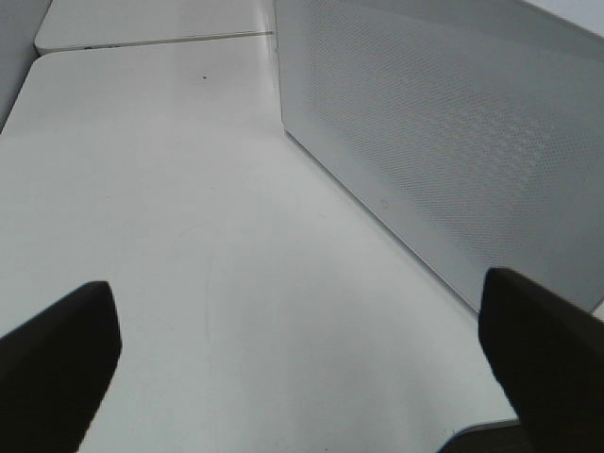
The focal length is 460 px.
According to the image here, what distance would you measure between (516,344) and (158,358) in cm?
33.0

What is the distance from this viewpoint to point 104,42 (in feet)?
2.28

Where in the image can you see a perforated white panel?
(453, 142)

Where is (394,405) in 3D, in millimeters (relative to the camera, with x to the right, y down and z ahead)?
(70, 149, 350)

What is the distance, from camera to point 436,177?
1.147ft

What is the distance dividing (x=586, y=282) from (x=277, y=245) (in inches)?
10.09

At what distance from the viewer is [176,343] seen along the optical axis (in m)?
0.39

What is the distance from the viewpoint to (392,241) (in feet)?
1.47

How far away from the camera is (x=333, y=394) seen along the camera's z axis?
356 millimetres

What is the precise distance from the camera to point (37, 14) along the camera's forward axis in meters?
0.72

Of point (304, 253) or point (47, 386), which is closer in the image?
point (47, 386)

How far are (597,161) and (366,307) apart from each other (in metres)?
0.22

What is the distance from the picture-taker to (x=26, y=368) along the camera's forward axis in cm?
8.4

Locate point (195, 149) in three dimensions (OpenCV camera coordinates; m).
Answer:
(-0.121, -0.065, 0.541)

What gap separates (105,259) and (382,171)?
271 mm

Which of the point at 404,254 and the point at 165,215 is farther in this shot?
the point at 165,215

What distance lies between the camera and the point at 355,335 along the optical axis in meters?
0.39

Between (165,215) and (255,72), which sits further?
(255,72)
